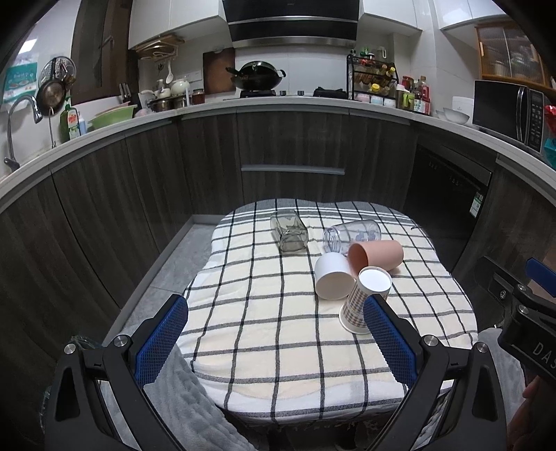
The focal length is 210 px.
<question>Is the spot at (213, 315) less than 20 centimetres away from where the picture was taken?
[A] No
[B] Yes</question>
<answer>[A]</answer>
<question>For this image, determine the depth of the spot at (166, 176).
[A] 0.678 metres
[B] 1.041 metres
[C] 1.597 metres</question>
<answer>[B]</answer>
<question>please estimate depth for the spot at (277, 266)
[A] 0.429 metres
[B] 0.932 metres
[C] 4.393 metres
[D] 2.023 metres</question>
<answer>[A]</answer>
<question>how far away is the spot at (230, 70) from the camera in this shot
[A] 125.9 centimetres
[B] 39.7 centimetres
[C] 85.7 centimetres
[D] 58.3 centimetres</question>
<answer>[C]</answer>
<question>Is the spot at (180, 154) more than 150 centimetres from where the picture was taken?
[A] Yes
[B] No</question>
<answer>[B]</answer>
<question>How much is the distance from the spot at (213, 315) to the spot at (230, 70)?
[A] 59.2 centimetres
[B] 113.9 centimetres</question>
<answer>[B]</answer>
